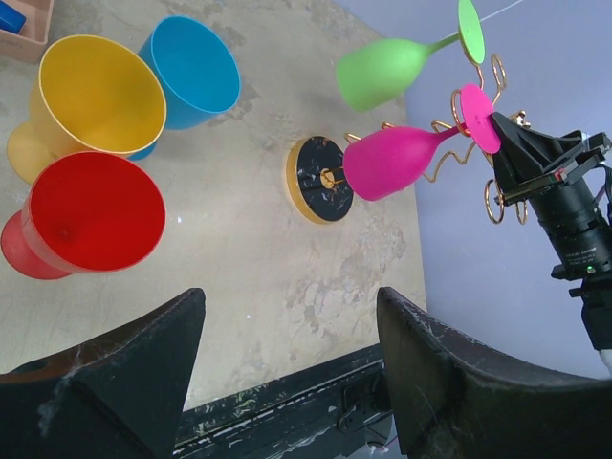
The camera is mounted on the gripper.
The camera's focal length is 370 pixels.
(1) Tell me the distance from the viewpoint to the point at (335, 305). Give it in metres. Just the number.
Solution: 0.658
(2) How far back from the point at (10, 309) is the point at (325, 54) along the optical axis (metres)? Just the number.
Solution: 0.390
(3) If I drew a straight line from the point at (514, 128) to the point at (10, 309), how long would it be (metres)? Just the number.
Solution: 0.528
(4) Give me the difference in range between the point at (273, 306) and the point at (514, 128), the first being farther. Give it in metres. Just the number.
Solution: 0.163
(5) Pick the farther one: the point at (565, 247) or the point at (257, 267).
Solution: point at (257, 267)
